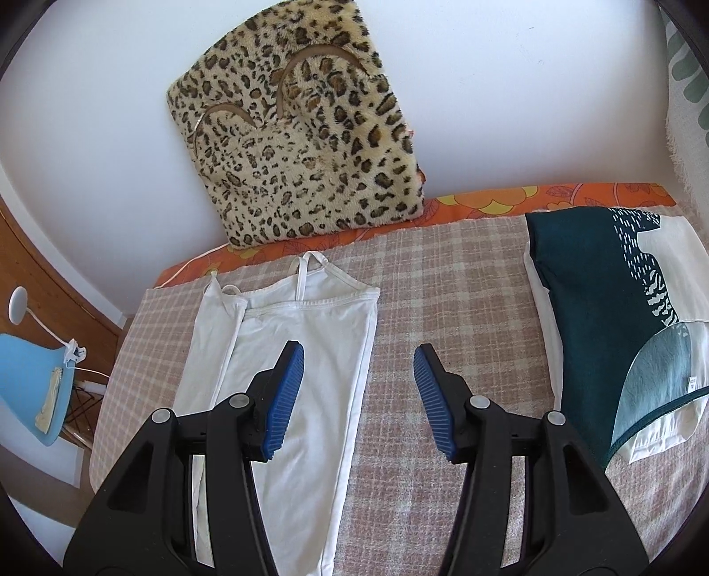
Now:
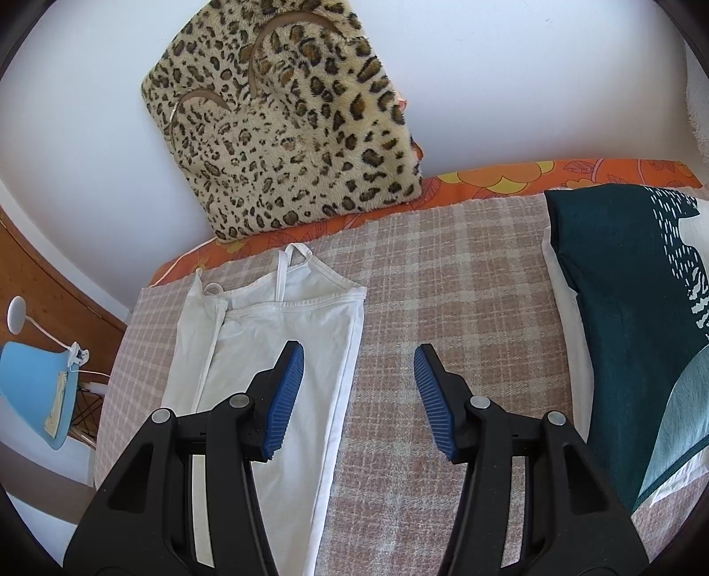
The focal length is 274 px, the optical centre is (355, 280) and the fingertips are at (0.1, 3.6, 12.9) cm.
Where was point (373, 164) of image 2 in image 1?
[384, 186]
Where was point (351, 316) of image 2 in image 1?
[368, 311]
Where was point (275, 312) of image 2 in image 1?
[296, 310]
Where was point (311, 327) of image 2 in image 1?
[331, 322]
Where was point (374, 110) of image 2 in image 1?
[388, 140]
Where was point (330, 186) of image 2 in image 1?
[345, 202]
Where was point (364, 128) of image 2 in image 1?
[379, 155]
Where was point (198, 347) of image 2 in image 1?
[217, 342]
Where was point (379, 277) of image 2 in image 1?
[389, 281]
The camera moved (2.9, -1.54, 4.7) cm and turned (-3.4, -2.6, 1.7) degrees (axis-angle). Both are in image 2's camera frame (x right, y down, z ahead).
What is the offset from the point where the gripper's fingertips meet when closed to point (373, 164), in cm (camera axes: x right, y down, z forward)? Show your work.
Match in image 1: (384, 186)
Lens distortion: small
Corrected for the turn = (384, 186) rotated by (3.4, 2.6, -1.7) degrees = (394, 166)
Disparity in x = 394 - 373 = 21 px
Pixels from centre = 394 - 355 = 39 px
Depth = (focal length * move right - pixels from centre * move ahead) / disparity = (274 * 2.9 - 39 * 4.7) / 21 = (794.6 - 183.3) / 21 = 611.3 / 21 = 29.1 cm
Right of the camera ≈ 2.0 cm
Down from the camera ≈ -13.1 cm
Offset = (right, down, depth) - fingertips = (2.0, -13.1, 29.1) - (0.1, 3.6, 12.9) = (1.9, -16.7, 16.2) cm
If I closed now, would that point be between the fingertips? no
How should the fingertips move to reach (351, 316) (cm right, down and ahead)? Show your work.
Match in image 1: (368, 311)
Lens distortion: small
Corrected for the turn = (368, 311) rotated by (3.4, 2.6, -1.7) degrees = (381, 294)
Disparity in x = 381 - 351 = 30 px
Pixels from centre = 381 - 355 = 26 px
Depth = (focal length * move right - pixels from centre * move ahead) / disparity = (274 * 2.9 - 26 * 4.7) / 30 = (794.6 - 122.2) / 30 = 672.4 / 30 = 22.4 cm
Right of the camera = (x - centre x) * depth / focal length = (351 - 355) * 22.4 / 274 = -0.3 cm
Down from the camera = (y - centre y) * depth / focal length = (316 - 280) * 22.4 / 274 = 2.9 cm
Offset = (right, down, depth) - fingertips = (-0.3, 2.9, 22.4) - (0.1, 3.6, 12.9) = (-0.4, -0.7, 9.5) cm
If I closed now, would that point be between the fingertips? no
